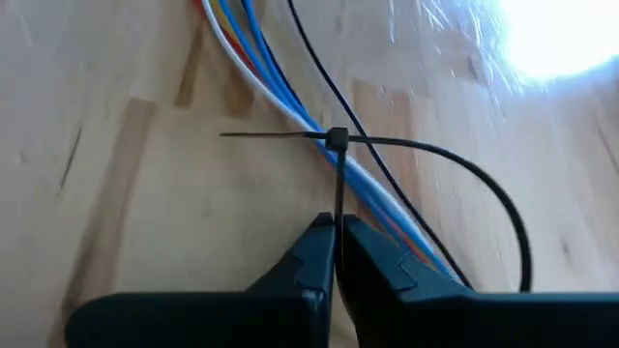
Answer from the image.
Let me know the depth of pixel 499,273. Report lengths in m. 0.130 m
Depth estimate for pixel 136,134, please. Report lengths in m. 0.102 m
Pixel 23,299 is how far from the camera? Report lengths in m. 0.077 m
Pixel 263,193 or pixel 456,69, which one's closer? pixel 263,193
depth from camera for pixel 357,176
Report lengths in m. 0.114 m
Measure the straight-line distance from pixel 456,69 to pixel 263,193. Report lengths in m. 0.132 m
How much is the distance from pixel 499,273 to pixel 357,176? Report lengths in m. 0.075 m
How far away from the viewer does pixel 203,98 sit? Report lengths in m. 0.114 m
